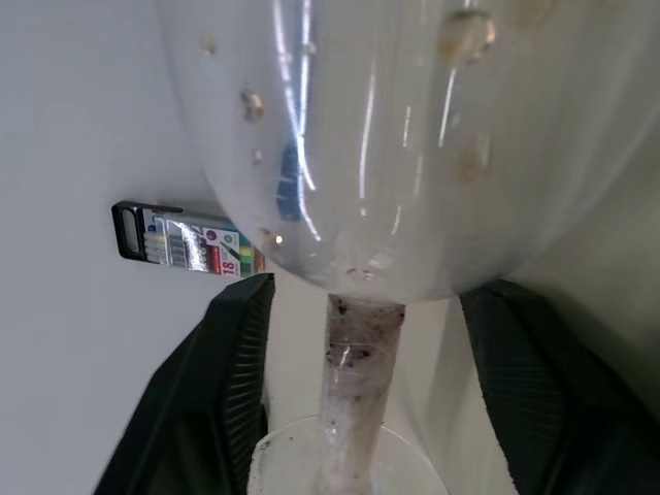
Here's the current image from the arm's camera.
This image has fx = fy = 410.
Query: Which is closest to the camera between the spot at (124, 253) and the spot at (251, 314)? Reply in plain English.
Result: From the camera's viewpoint, the closer of the spot at (124, 253) and the spot at (251, 314) is the spot at (251, 314).
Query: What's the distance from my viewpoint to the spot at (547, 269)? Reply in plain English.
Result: Looking through the camera, the spot at (547, 269) is about 7.8 centimetres away.
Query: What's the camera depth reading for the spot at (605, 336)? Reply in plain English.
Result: Relative to the camera, the spot at (605, 336) sits at a depth of 7.0 centimetres.
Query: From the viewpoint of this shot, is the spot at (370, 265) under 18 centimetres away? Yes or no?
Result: yes
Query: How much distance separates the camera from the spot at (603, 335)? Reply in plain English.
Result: The spot at (603, 335) has a depth from the camera of 7.0 centimetres.
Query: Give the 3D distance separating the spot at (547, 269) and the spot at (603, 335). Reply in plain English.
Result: Going straight from the spot at (547, 269) to the spot at (603, 335) covers 1.5 centimetres.
